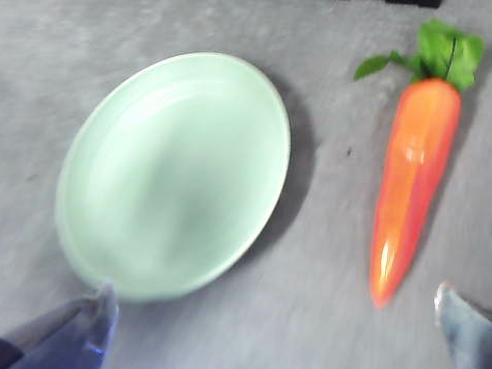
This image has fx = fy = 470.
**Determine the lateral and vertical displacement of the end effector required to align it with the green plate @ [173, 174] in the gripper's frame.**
Left by 8.6 centimeters, down by 4.1 centimeters.

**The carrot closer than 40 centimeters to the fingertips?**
Yes.

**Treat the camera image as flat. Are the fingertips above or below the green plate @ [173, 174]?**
Below.

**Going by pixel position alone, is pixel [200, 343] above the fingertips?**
No.

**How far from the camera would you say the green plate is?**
38.1 centimeters.

